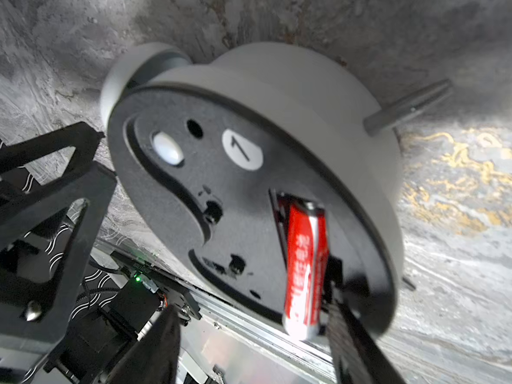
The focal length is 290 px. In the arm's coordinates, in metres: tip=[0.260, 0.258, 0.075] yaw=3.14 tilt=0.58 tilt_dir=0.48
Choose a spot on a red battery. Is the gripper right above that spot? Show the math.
Red battery: pixel (302, 262)
Spot straight below the gripper: (280, 283)
Offset right in the image ≈ 0.006 m
Offset up in the image ≈ 0.015 m
Image right, in the arm's axes = (cos(yaw), sin(yaw)) = (cos(3.14), sin(3.14)) = (-1.000, 0.002)
Image up, in the arm's axes = (-sin(yaw), cos(yaw)) = (-0.002, -1.000)
Move = offset right · image right + offset up · image up = 0.006 · (-1.000, 0.002) + 0.015 · (-0.002, -1.000) = (-0.006, -0.015) m
Goal = tip + move = (0.260, 0.258) + (-0.006, -0.015) = (0.254, 0.243) m
Length of the move = √((-0.006)² + (-0.015)²) = 0.016 m
Lined up (within 0.02 m)? 0.016 < 0.02, so yes
